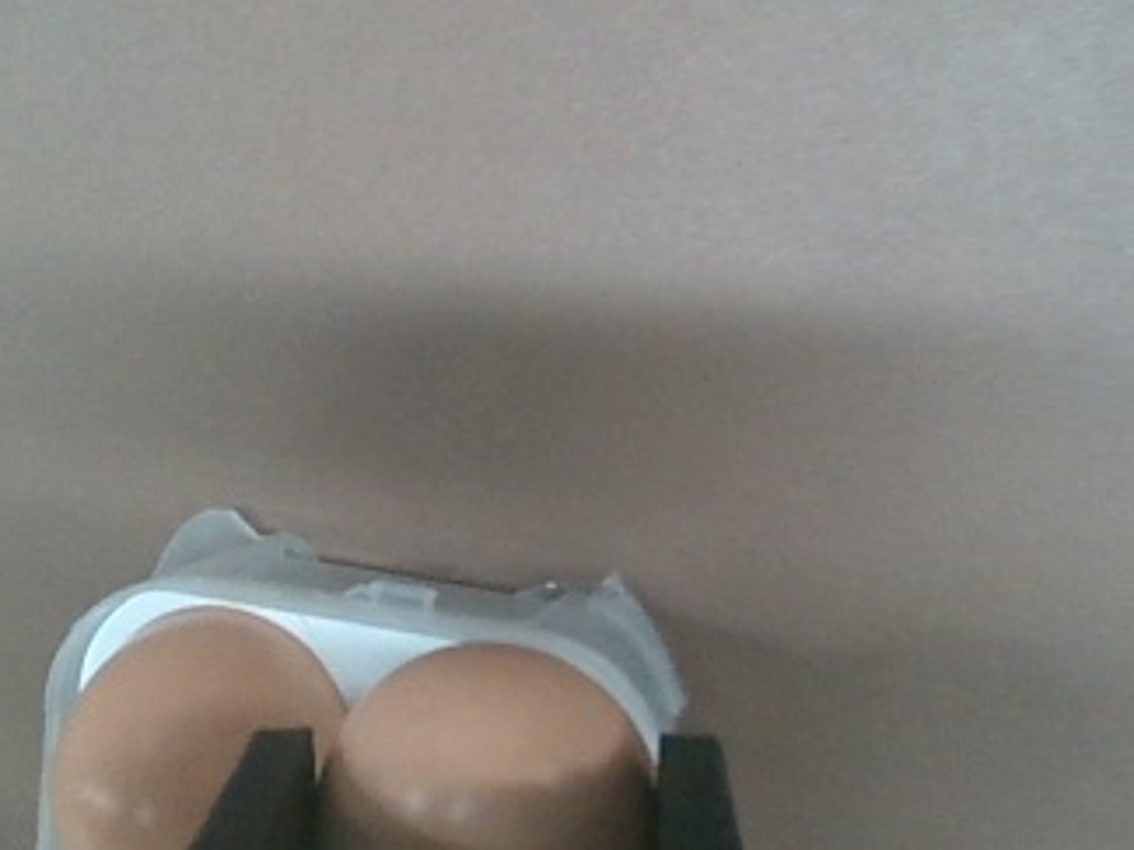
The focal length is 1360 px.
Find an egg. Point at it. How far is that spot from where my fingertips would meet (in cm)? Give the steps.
Where the fingertips would meet: at (493, 823), depth ≈ 16.4 cm
Egg: at (159, 729), depth ≈ 19.8 cm
Forward = object depth − fingertip depth = 19.8 − 16.4 = 3.4 cm
Right of the fingertips ≈ -5.1 cm
Down from the fingertips ≈ -0.1 cm
Straight-line distance = √(forward² + right² + down²) = √(3.4² + (-5.1)² + (-0.1)²) = 6.1 cm
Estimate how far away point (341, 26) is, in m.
0.239
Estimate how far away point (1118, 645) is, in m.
0.224
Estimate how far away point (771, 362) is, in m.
0.231
